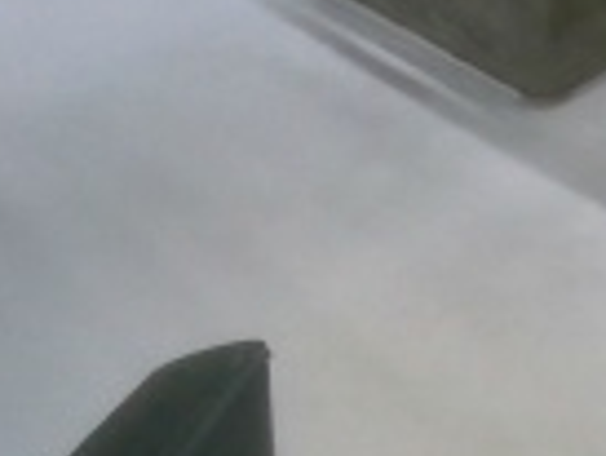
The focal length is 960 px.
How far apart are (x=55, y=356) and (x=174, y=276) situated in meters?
0.04

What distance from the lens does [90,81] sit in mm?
400

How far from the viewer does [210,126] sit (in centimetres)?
35.6

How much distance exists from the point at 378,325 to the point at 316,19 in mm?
178

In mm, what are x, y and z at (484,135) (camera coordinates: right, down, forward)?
(60, -30, 313)

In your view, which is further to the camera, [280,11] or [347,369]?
[280,11]

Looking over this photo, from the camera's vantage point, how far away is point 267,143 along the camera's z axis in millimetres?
340

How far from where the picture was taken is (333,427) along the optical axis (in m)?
0.23

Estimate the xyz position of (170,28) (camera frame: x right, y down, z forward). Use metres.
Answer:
(-0.051, -0.080, 0.421)

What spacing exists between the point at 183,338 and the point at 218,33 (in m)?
0.17

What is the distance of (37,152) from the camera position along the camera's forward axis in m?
0.37

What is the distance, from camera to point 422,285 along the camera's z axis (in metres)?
0.27

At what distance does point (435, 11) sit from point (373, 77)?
32mm

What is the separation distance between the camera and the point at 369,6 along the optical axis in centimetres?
39.4

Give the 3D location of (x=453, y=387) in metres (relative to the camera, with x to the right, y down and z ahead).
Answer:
(0.037, 0.039, 0.233)

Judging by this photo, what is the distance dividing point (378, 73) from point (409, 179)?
0.07 metres

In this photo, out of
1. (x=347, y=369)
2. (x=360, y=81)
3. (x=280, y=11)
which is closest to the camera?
(x=347, y=369)

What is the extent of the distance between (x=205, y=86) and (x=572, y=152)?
0.15 metres

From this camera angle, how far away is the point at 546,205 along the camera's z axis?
0.912 ft

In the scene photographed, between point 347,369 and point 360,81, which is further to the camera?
point 360,81

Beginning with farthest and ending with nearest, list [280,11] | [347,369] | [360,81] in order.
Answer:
[280,11] → [360,81] → [347,369]

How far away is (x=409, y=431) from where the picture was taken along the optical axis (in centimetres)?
22.6
